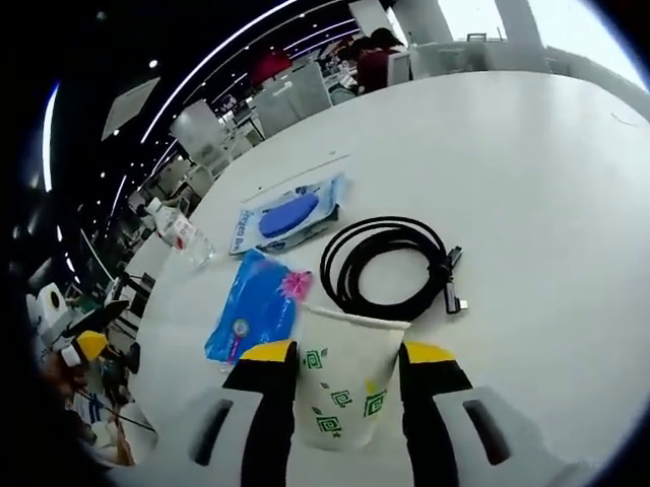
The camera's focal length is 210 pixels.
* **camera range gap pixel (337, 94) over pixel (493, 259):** 59.7 inches
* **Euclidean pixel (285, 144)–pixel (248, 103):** 136.0 inches
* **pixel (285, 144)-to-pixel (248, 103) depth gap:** 86.9 inches
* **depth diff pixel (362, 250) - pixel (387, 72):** -32.3 inches
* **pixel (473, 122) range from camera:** 12.2 inches
